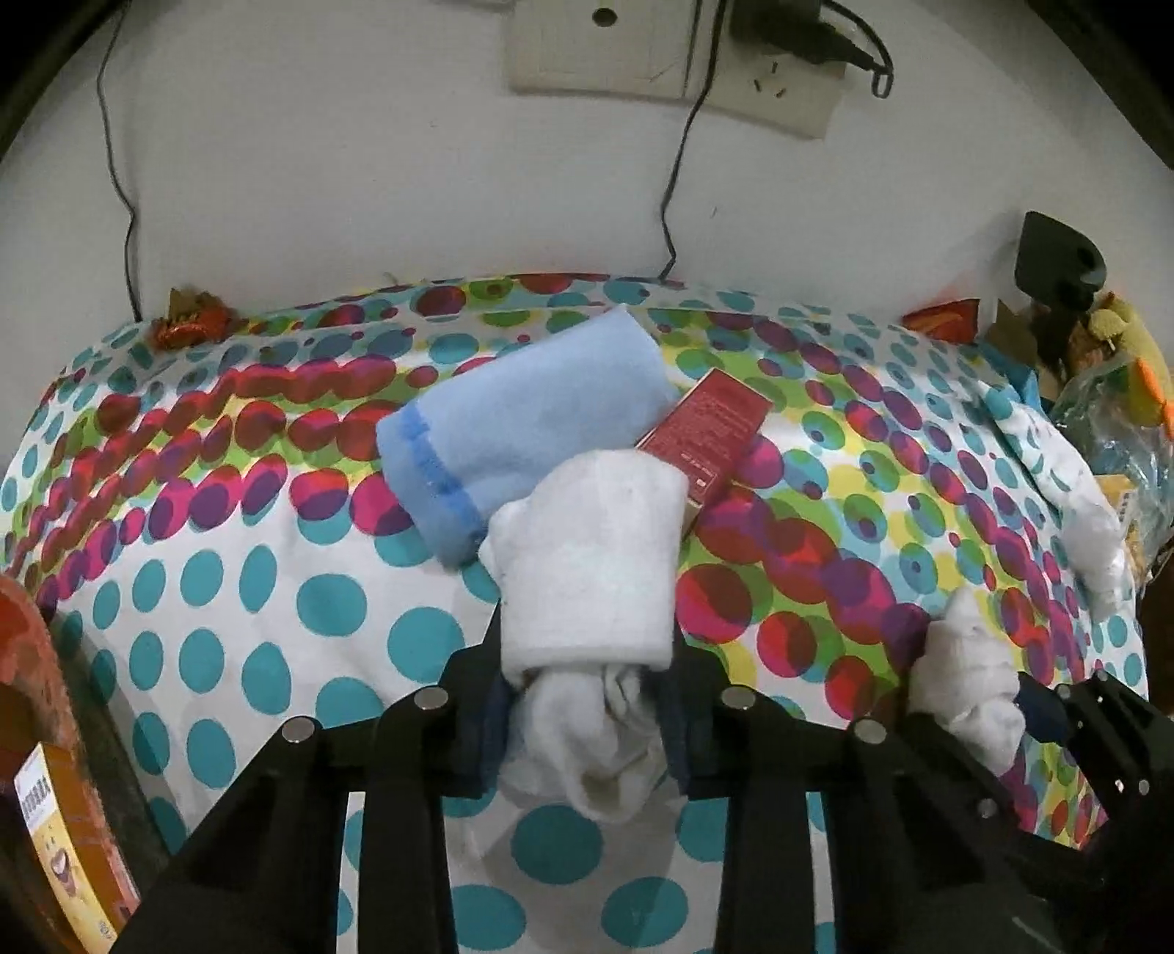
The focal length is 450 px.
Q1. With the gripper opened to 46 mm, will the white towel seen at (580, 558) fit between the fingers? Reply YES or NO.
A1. YES

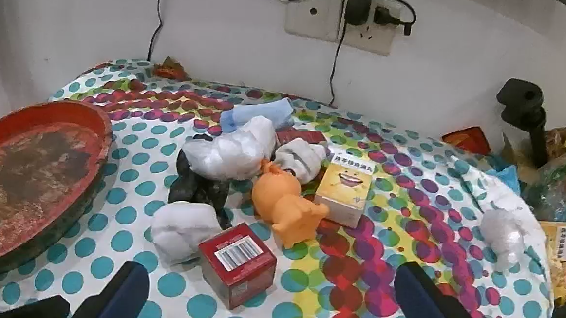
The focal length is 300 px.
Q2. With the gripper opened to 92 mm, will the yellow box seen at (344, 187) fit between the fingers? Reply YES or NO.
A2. YES

